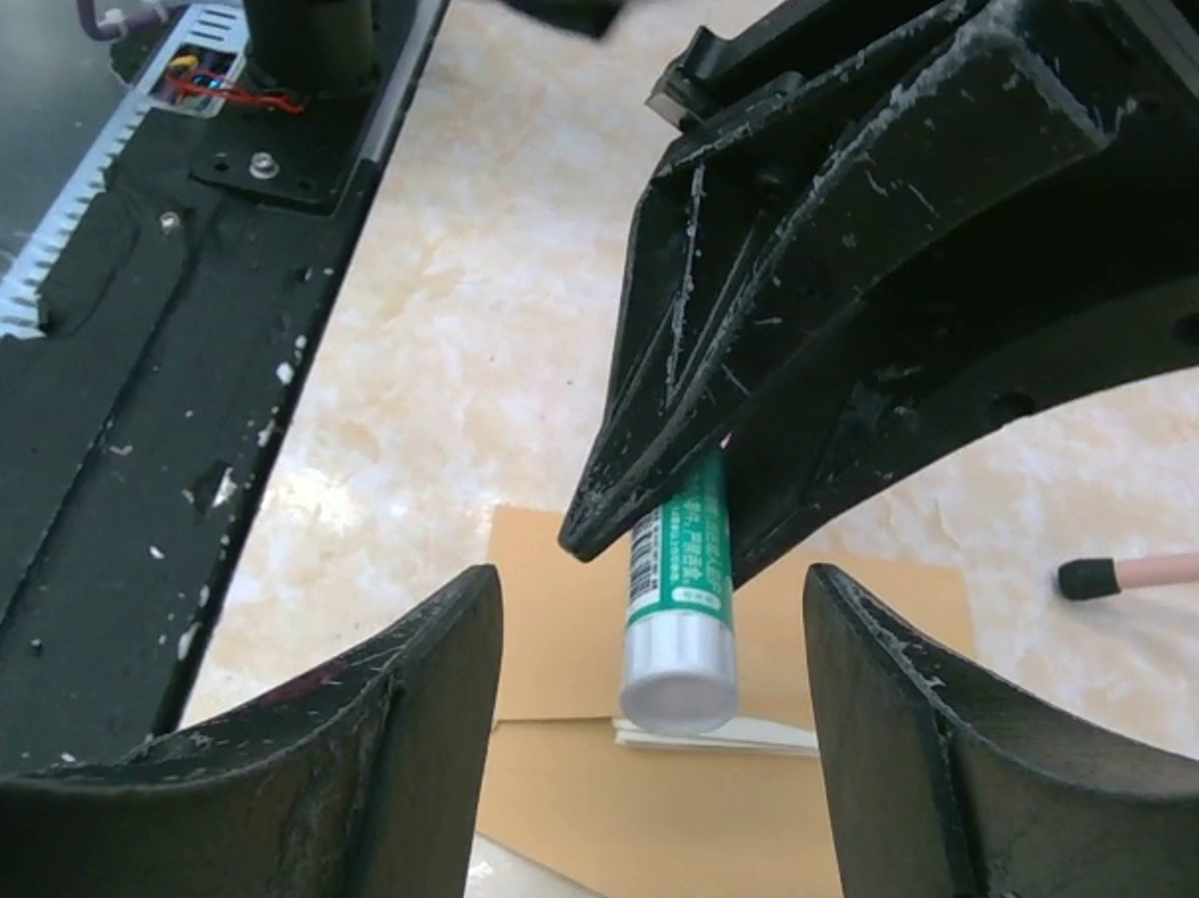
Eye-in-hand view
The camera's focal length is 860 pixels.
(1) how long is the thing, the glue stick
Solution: 1.7 inches
